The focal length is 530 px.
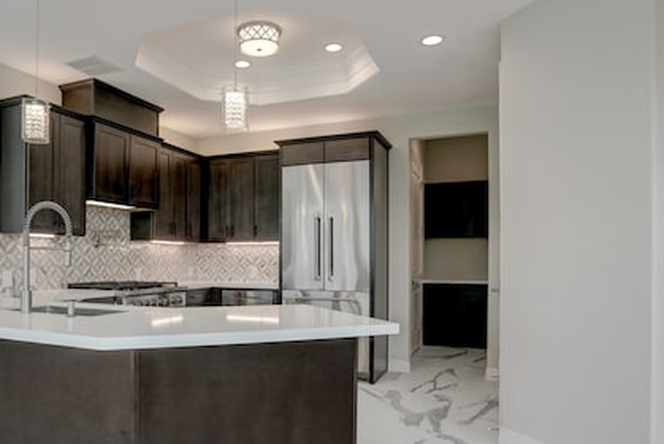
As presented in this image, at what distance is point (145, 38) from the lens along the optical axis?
4.03m

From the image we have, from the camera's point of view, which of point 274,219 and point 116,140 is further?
point 274,219

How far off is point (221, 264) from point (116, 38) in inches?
124

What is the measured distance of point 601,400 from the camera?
2824 mm

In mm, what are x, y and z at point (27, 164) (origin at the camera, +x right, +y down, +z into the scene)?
(-2276, -436, 3783)

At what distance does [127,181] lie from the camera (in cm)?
473

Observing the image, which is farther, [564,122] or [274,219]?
[274,219]

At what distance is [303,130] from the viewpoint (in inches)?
241

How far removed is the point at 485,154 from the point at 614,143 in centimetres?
443

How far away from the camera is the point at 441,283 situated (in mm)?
7124

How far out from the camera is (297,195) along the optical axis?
5.20 metres

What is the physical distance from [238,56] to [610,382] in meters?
3.53

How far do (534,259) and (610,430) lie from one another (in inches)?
38.5

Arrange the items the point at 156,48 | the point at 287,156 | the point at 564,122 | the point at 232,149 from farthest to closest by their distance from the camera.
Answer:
the point at 232,149 → the point at 287,156 → the point at 156,48 → the point at 564,122

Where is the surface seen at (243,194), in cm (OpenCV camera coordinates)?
(-101, -31, 595)

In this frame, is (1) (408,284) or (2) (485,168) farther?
(2) (485,168)

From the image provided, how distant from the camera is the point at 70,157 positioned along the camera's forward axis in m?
4.15

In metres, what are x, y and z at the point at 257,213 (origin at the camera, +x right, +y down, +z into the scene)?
(-0.84, -0.09, 5.85)

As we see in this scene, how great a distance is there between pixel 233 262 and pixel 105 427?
14.0 ft

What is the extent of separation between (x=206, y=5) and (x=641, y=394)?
315 cm

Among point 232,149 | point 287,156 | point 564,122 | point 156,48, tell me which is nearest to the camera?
point 564,122

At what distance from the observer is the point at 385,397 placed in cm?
443

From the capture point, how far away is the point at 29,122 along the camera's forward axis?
2722 millimetres
